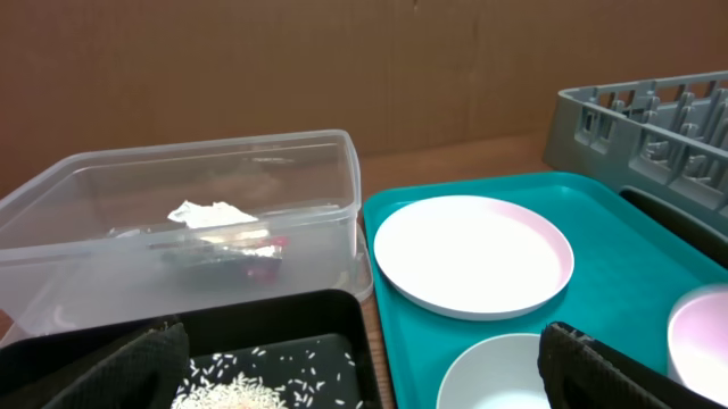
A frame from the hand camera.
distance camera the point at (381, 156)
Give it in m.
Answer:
0.627 m
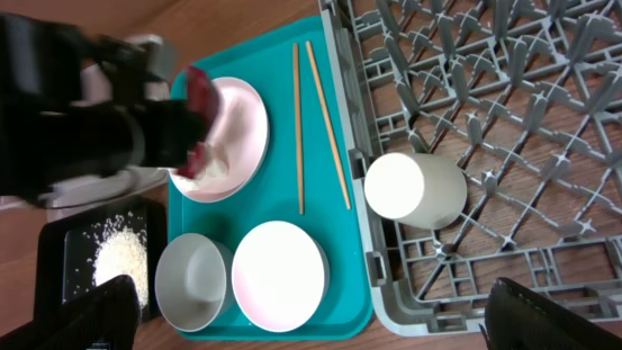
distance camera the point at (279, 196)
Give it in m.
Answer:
0.484 m
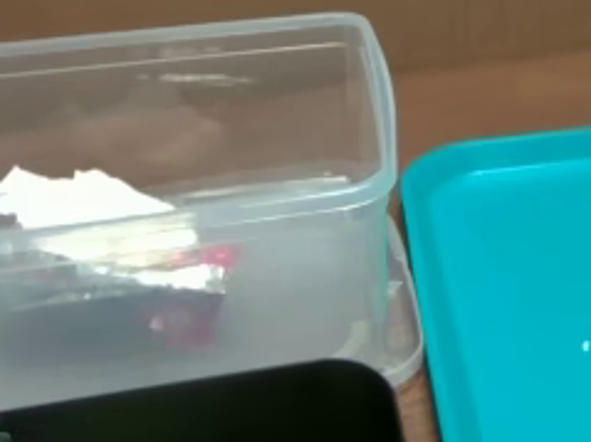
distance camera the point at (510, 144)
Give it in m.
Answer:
0.466 m
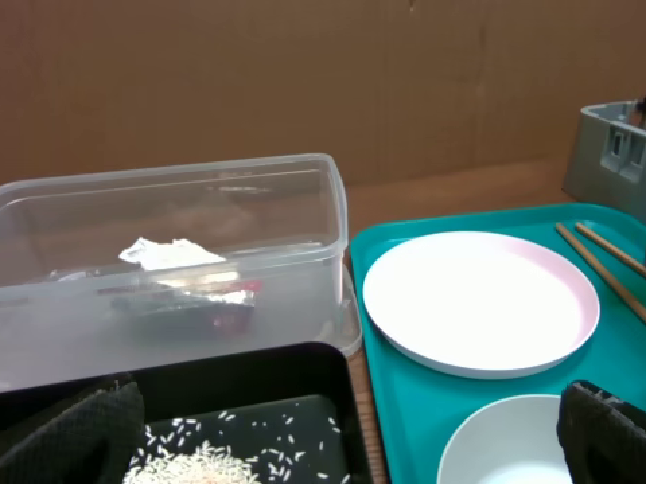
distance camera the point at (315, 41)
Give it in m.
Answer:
0.532 m
